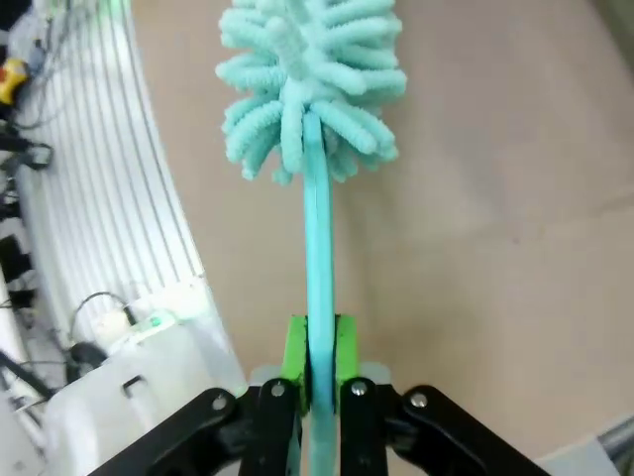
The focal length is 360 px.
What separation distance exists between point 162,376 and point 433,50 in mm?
442

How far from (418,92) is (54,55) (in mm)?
734

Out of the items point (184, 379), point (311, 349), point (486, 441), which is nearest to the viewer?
point (486, 441)

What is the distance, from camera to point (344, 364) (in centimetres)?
11.1

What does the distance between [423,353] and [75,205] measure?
593 millimetres

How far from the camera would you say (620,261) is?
231mm

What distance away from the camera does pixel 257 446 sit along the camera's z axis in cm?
7.8

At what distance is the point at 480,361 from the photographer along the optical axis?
26.8cm

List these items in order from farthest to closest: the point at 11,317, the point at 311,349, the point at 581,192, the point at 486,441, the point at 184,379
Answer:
the point at 11,317 > the point at 184,379 > the point at 581,192 > the point at 311,349 > the point at 486,441

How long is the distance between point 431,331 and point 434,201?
0.343ft

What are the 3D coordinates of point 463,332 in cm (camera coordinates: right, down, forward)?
(11.9, 7.2, 27.0)

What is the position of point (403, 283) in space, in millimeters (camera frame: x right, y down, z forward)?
(69, 31, 278)

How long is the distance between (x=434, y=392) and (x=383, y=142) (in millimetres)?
80

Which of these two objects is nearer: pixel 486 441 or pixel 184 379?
pixel 486 441

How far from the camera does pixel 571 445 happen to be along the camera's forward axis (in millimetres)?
249

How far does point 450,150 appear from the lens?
0.26m

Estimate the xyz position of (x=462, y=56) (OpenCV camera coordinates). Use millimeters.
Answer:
(120, -156, 252)

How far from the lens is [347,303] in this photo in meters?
0.29

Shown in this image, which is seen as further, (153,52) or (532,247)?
(153,52)

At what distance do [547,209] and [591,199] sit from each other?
46 mm

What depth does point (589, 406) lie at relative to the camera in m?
0.24

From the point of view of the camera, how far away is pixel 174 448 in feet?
0.25

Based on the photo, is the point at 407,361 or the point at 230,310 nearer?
the point at 407,361
